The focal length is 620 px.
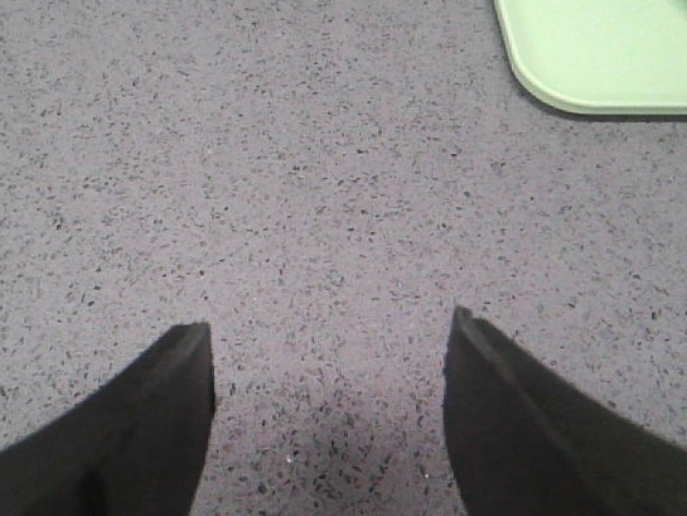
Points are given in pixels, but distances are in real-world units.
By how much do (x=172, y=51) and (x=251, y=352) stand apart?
16.8cm

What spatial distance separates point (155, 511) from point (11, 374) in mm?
167

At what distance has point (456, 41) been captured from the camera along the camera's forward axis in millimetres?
327

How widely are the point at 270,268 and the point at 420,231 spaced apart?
67 millimetres

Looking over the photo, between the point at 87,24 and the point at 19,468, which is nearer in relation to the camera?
the point at 19,468

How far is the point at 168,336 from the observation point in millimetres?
111

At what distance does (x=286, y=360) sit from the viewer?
0.772ft

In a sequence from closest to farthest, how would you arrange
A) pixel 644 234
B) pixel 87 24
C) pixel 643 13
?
pixel 644 234 → pixel 87 24 → pixel 643 13

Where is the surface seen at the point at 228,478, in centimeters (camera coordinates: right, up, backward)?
(-3.9, -7.4, -21.5)

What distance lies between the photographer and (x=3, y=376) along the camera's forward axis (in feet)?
0.74

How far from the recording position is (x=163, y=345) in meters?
0.11

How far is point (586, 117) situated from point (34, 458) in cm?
29.6

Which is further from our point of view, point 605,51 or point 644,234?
point 605,51

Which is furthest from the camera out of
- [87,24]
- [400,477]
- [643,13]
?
[643,13]

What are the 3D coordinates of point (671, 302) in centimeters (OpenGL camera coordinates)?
(13.4, -1.8, -26.0)

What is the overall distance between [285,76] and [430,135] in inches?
3.12

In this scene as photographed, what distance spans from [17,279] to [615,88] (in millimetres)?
293

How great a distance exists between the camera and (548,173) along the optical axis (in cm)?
28.8

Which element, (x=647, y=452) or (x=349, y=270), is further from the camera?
(x=349, y=270)

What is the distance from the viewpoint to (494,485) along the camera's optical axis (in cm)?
9.6

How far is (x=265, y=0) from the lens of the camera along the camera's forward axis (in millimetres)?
333

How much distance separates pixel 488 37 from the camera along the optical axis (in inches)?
12.99

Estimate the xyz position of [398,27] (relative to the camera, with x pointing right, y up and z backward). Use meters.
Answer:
(0.030, 0.125, -0.330)
